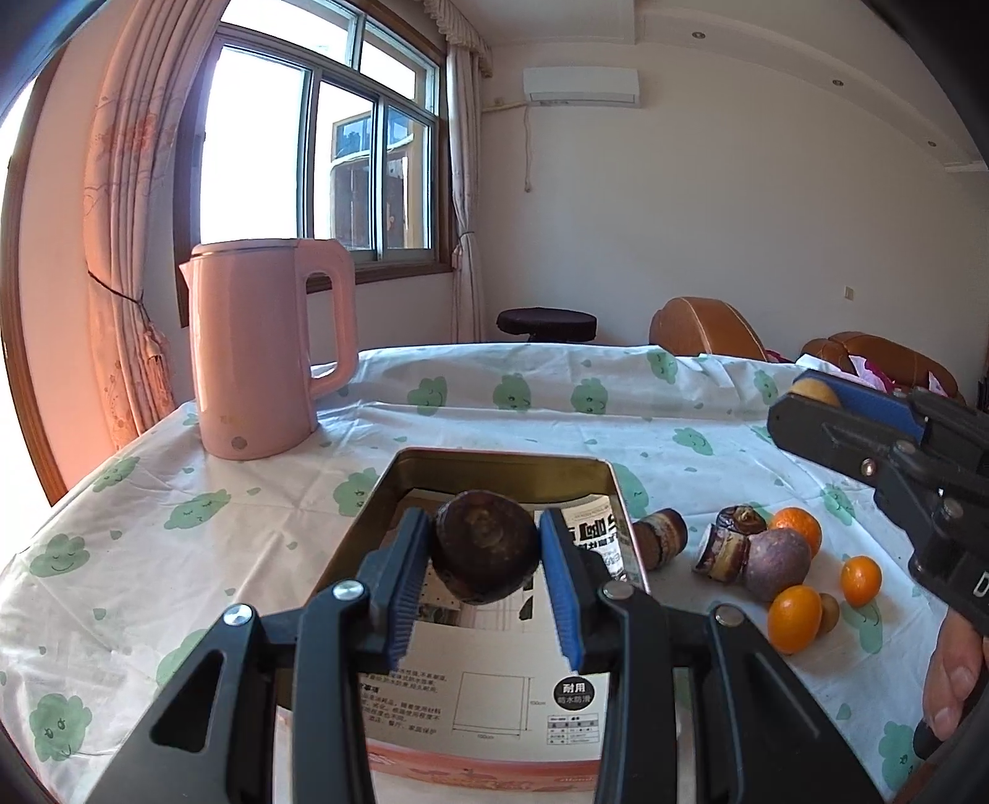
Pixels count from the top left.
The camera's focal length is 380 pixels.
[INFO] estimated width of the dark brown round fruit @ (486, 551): 35mm.
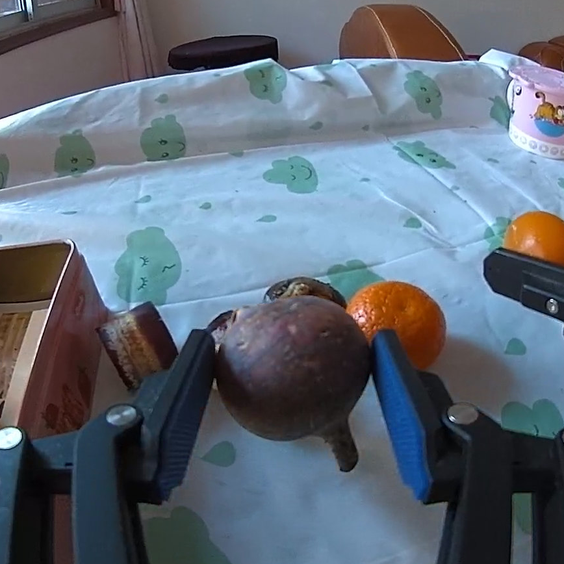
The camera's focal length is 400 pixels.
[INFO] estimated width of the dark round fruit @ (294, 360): 43mm.
